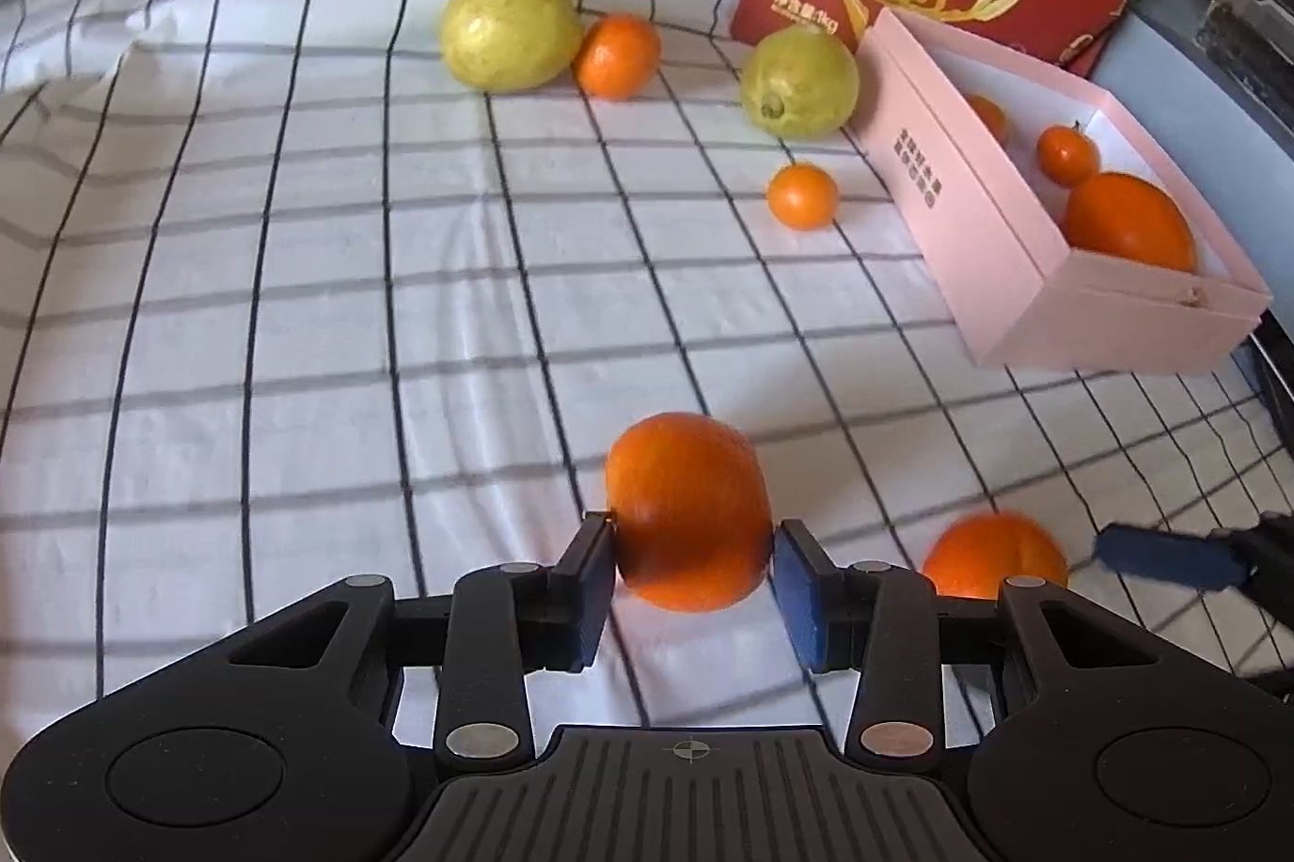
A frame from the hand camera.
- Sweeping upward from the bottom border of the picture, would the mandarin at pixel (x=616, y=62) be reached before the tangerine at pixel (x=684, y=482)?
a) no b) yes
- a) no
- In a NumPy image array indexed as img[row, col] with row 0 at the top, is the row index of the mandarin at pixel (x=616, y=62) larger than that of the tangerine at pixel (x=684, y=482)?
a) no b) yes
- a) no
